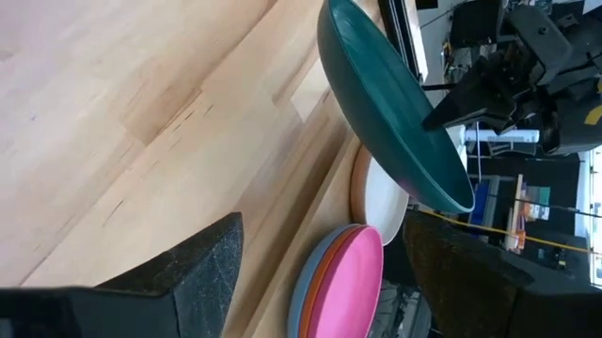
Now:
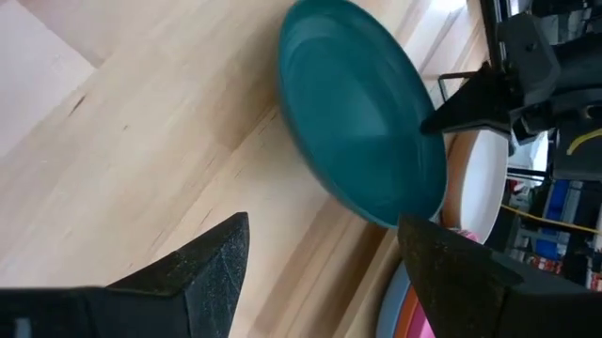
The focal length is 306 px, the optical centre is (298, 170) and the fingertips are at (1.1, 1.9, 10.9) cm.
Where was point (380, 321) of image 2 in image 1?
[289, 307]
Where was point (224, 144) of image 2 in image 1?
[138, 138]
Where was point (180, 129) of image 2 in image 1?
[92, 122]
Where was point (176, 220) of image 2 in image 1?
[86, 207]
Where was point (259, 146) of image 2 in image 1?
[174, 142]
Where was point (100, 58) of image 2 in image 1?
[7, 53]
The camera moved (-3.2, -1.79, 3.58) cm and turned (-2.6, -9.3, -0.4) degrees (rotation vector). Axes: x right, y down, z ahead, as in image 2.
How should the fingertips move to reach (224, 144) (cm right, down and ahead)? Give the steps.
In image 1: (138, 138)
Lens distortion: small
With the camera's turn undone = (138, 138) rotated by (2.6, 9.3, 0.4) degrees = (196, 126)
Shift in x = 196 - 224 = -28 px
Pixels from centre = 196 - 298 = -102 px
Depth = (focal length * move right - pixels from centre * move ahead) / shift = (306 * (-3.2) - (-102) * 3.58) / (-28) = (-979.2 - (-365.16)) / (-28) = -614.04 / (-28) = 21.9 cm
Right of the camera = (x - centre x) * depth / focal length = (224 - 298) * 21.9 / 306 = -5.3 cm
Down from the camera = (y - centre y) * depth / focal length = (144 - 170) * 21.9 / 306 = -1.9 cm
Offset = (right, down, depth) - fingertips = (-5.3, -1.9, 21.9) - (1.1, 1.9, 10.9) = (-6.4, -3.8, 11.0) cm
Is that point where the fingertips would close? no
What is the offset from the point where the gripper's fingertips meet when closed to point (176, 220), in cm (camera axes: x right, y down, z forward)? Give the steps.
In image 1: (86, 207)
Lens distortion: small
With the camera's turn undone = (86, 207) rotated by (2.6, 9.3, 0.4) degrees = (153, 189)
Shift in y = 189 - 220 = -31 px
Pixels from centre = 189 - 170 = 19 px
Depth = (focal length * move down - pixels from centre * move ahead) / shift = (306 * (-1.79) - 19 * 3.58) / (-31) = (-547.74 - 68.02) / (-31) = -615.76 / (-31) = 19.9 cm
Right of the camera = (x - centre x) * depth / focal length = (176 - 298) * 19.9 / 306 = -7.9 cm
Down from the camera = (y - centre y) * depth / focal length = (220 - 170) * 19.9 / 306 = 3.3 cm
Offset = (right, down, depth) - fingertips = (-7.9, 3.3, 19.9) - (1.1, 1.9, 10.9) = (-9.0, 1.4, 9.0) cm
Is that point where the fingertips would close? no
